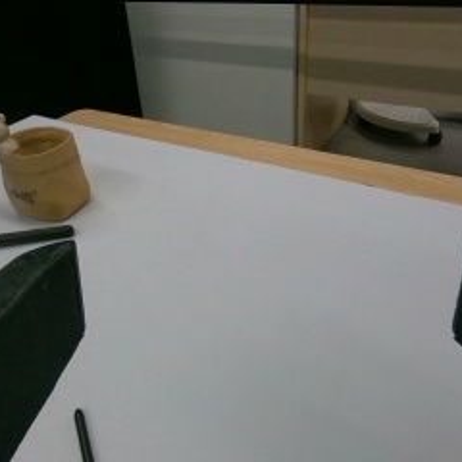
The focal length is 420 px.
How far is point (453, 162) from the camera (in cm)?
169.3
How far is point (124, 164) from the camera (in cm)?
52.7
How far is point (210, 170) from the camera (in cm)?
49.9
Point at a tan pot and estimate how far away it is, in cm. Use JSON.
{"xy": [43, 170], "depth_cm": 39.5}
